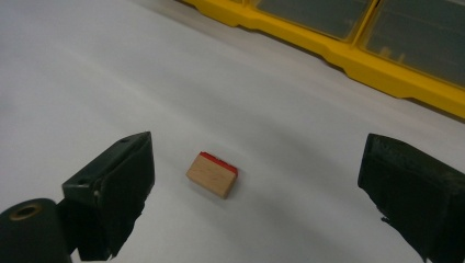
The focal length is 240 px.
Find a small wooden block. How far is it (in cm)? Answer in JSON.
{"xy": [212, 173], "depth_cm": 18.9}
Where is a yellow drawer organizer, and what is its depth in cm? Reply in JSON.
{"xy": [393, 41], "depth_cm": 19.7}
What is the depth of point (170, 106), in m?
0.240
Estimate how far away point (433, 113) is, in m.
0.216
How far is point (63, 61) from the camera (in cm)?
27.9
